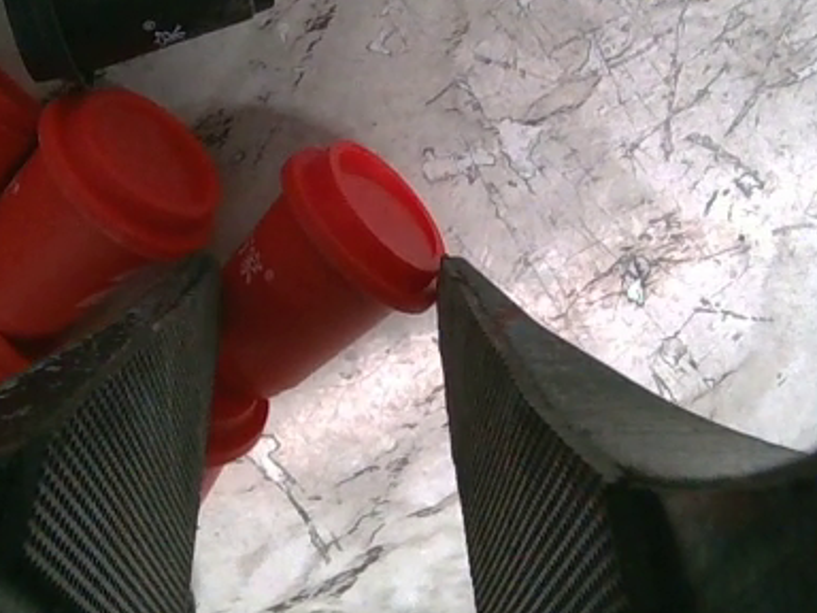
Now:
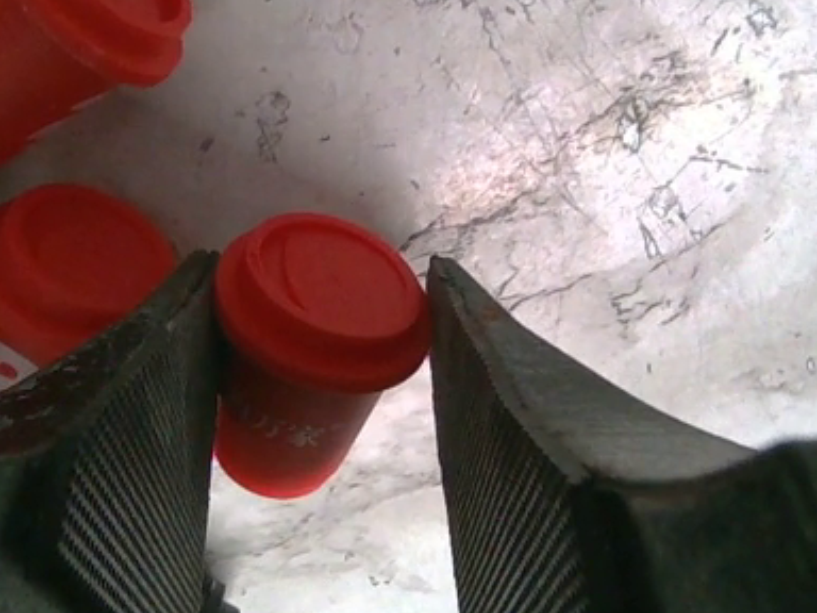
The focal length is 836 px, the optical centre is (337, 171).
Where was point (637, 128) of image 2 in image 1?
[640, 284]
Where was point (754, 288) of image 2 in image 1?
[773, 431]
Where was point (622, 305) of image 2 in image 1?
hidden
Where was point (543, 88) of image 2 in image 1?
[549, 251]
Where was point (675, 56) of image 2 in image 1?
[670, 217]
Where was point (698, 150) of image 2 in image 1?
[702, 302]
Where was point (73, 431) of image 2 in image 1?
on the gripper
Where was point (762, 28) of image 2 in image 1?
[750, 189]
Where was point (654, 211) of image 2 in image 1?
[665, 360]
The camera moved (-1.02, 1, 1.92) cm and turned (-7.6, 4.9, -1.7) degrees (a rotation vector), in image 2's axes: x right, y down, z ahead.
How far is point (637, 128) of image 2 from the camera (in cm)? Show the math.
Same point in image 1: (640, 284)
Lens distortion: small
Without the rotation = (640, 284) rotated by (7.6, -4.9, 1.7) degrees = (557, 178)
Shift in x = 557 - 637 = -80 px
Pixels from centre = 557 - 337 = 220 px
Depth = (focal length · move right - pixels from centre · move ahead) / shift = (836 · (-1.02) - 220 · 1.92) / (-80) = (-852.72 - 422.4) / (-80) = -1275.12 / (-80) = 15.9 cm
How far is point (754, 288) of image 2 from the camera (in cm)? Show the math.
Same point in image 1: (773, 431)
Lens distortion: small
Without the rotation = (773, 431) rotated by (7.6, -4.9, 1.7) degrees = (668, 317)
Shift in x = 668 - 754 = -86 px
Pixels from centre = 668 - 337 = 331 px
Depth = (focal length · move right - pixels from centre · move ahead) / shift = (836 · (-1.02) - 331 · 1.92) / (-86) = (-852.72 - 635.52) / (-86) = -1488.24 / (-86) = 17.3 cm
